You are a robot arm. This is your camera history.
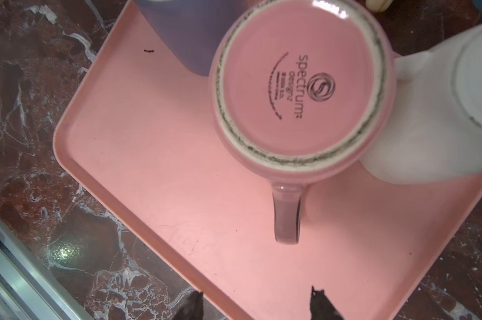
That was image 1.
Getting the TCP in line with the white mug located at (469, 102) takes 0.10 metres right and 0.07 metres up.
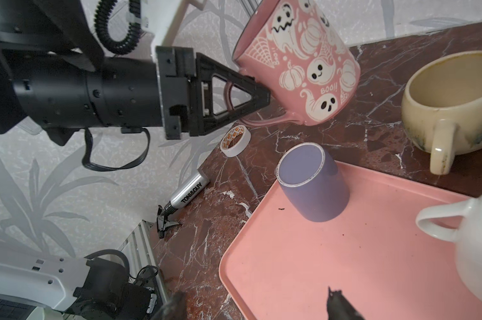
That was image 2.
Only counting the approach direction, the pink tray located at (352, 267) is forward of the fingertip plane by 0.13 metres.
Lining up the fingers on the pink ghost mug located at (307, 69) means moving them 0.05 metres right and 0.08 metres up.
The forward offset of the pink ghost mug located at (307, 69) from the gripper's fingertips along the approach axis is 0.16 metres.
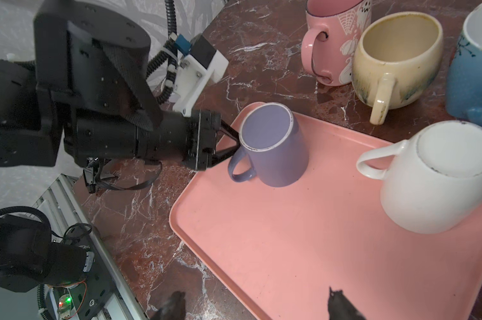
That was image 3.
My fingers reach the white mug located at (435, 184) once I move 0.15 metres right, 0.01 metres up and 0.09 metres forward.
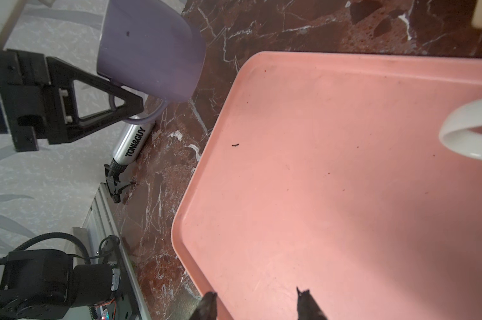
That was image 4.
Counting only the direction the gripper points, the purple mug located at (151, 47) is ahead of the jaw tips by 0.15 metres.
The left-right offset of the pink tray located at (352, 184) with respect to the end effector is 0.08 metres right.
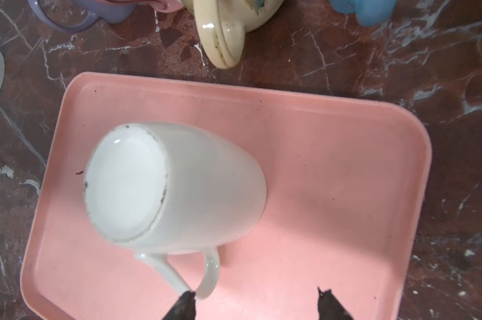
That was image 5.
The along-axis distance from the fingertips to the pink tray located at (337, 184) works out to 0.08 metres.
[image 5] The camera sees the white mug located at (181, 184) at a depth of 0.10 metres.
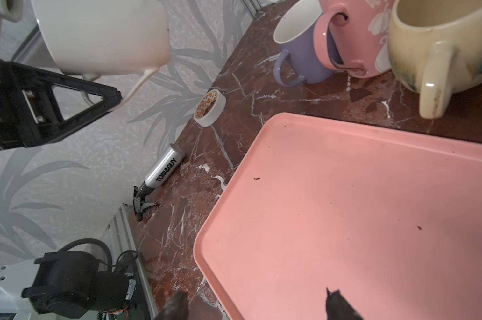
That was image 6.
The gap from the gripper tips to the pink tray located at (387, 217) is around 0.18 metres.
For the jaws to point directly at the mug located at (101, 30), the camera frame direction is up.
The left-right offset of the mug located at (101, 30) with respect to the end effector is 0.13 metres left.
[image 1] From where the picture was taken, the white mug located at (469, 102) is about 0.10 metres away.
